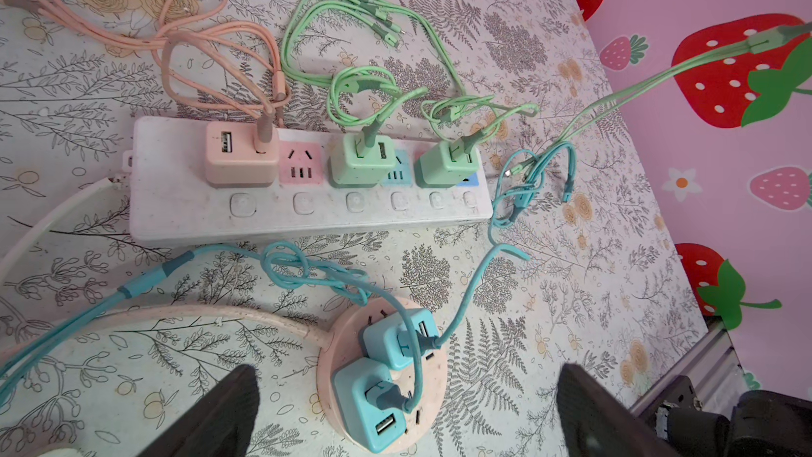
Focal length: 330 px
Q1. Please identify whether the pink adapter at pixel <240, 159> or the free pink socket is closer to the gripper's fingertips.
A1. the pink adapter

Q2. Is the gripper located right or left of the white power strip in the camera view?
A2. right

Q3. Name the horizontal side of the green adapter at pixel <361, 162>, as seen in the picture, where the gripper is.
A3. right

